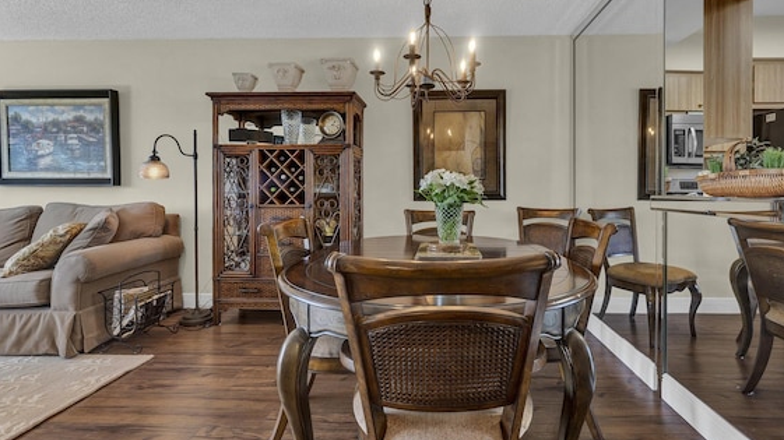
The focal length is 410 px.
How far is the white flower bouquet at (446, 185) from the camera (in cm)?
182.8
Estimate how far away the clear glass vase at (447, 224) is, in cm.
188.8
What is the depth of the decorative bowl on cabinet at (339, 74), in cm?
318.9
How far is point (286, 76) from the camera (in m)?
3.199
